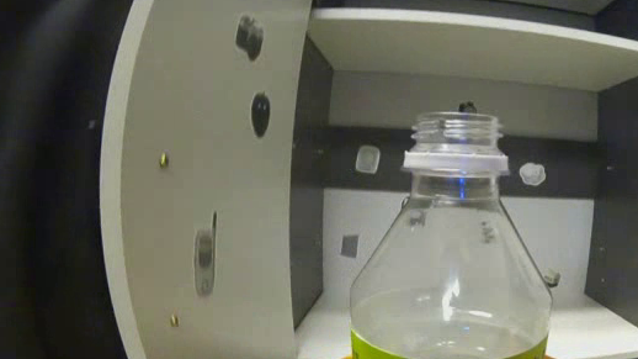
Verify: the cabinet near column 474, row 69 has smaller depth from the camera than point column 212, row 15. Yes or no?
no
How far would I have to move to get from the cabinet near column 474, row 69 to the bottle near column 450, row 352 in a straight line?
0.570 metres
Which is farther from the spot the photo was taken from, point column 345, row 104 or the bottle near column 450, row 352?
point column 345, row 104
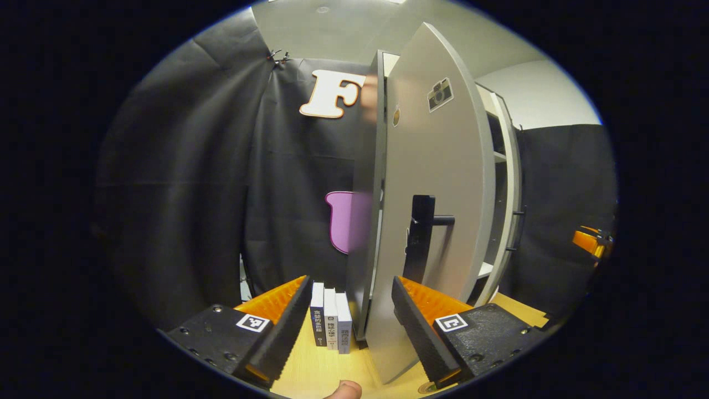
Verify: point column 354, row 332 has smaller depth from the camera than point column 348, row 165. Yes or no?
yes
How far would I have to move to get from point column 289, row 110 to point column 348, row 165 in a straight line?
0.356 metres
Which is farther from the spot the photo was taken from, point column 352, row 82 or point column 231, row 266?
point column 352, row 82
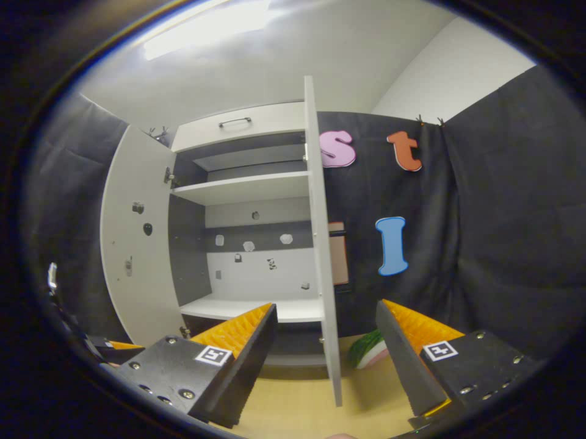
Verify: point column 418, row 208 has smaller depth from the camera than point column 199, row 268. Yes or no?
no
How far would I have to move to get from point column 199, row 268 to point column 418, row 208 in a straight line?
1.067 metres
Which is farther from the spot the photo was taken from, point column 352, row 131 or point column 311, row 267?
point column 352, row 131
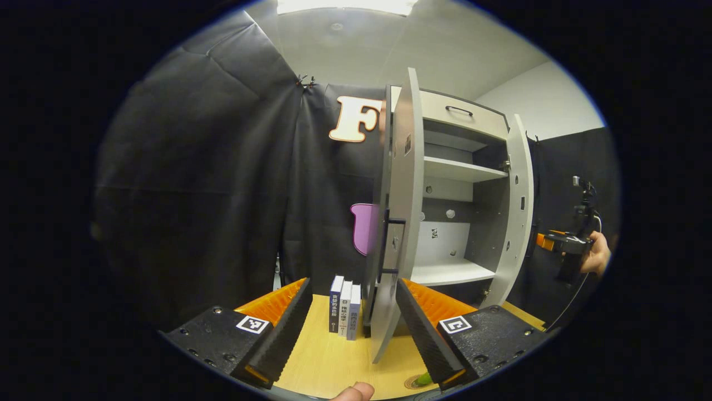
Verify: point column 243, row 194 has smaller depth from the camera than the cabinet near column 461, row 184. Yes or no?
yes
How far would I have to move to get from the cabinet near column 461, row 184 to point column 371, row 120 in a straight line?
0.564 metres
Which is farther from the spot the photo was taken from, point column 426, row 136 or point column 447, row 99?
point column 426, row 136
